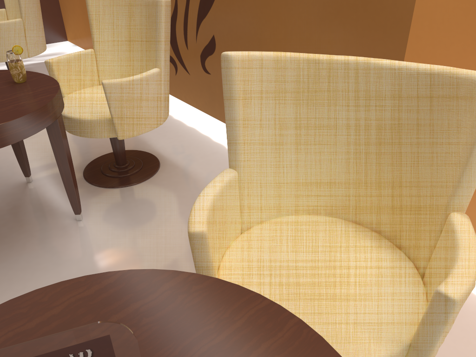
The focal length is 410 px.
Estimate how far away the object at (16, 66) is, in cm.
196.4
